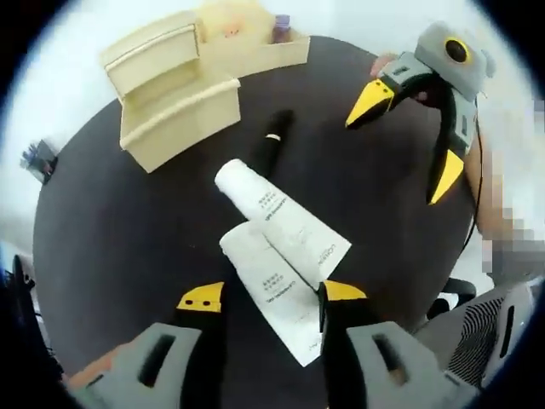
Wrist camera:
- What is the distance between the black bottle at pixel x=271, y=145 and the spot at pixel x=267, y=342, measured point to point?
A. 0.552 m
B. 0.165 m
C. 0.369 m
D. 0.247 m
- B
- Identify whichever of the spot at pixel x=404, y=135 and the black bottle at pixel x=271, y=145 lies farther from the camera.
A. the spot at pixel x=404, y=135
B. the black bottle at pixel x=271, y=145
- A
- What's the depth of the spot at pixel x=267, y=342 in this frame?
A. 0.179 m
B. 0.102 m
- B
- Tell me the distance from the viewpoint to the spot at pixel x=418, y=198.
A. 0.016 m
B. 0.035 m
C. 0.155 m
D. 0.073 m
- C
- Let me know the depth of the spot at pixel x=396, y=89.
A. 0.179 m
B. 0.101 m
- B
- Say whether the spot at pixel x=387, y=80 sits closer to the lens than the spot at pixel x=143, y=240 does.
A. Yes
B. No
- A
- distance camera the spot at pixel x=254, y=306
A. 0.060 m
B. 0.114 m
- B
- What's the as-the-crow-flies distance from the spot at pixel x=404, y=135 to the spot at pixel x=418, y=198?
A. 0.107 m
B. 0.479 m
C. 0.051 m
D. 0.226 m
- A
